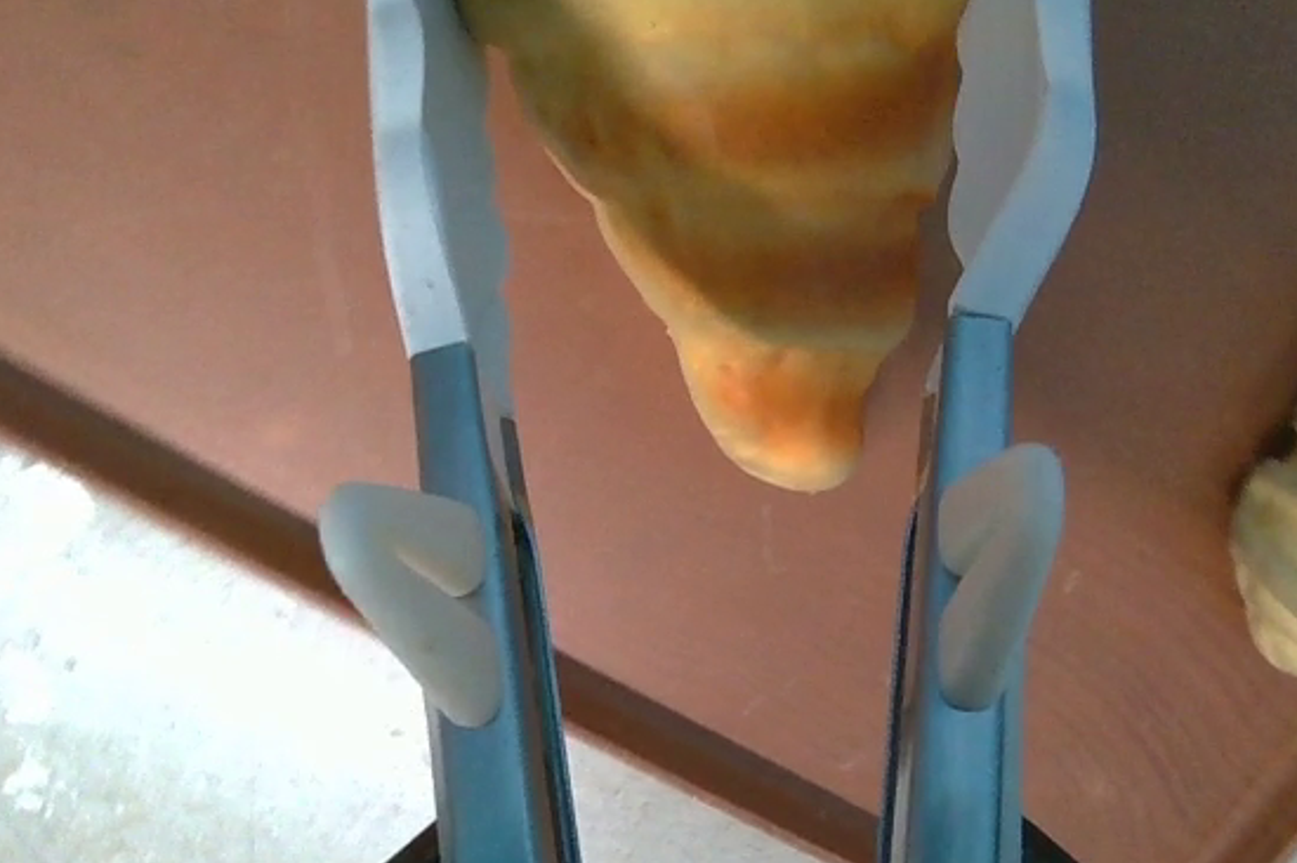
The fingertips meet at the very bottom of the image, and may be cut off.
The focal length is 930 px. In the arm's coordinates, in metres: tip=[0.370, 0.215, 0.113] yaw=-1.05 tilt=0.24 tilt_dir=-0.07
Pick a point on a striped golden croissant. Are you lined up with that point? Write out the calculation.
Striped golden croissant: pixel (762, 213)
Where the gripper would land: (663, 562)
Gap right in the picture ≈ 0.014 m
Gap up in the picture ≈ 0.066 m
Picture right, in the arm's axes = (cos(yaw), sin(yaw)) = (cos(-1.05), sin(-1.05)) = (0.498, -0.867)
Picture up, in the arm's axes = (-sin(yaw), cos(yaw)) = (0.867, 0.498)
Move = gap right × picture right + gap up × picture up = 0.014 × (0.498, -0.867) + 0.066 × (0.867, 0.498) = (0.064, 0.021) m
Target = tip + move = (0.370, 0.215) + (0.064, 0.021) = (0.434, 0.236) m
Length of the move = √(0.064² + 0.021²) = 0.067 m
Lined up (within 0.02 m)? 0.067 ≥ 0.02, so no
